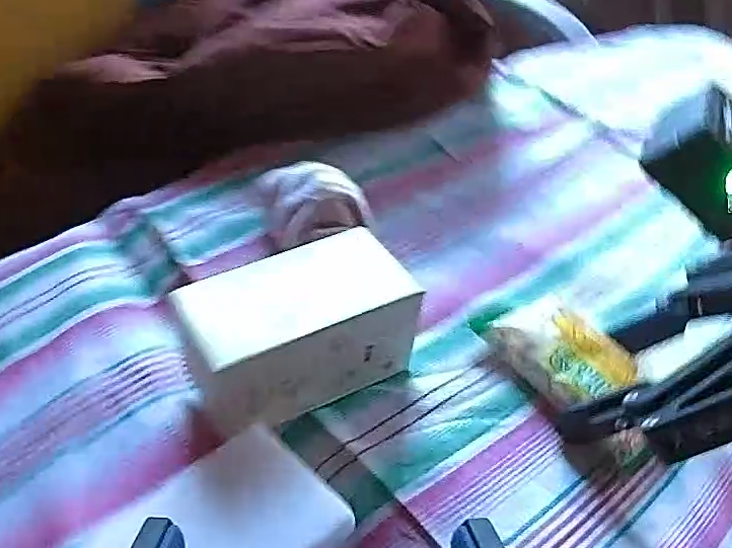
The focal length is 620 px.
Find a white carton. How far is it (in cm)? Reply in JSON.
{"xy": [287, 331], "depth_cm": 22.9}
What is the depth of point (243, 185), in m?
0.380
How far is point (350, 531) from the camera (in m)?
0.219
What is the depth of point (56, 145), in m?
0.539
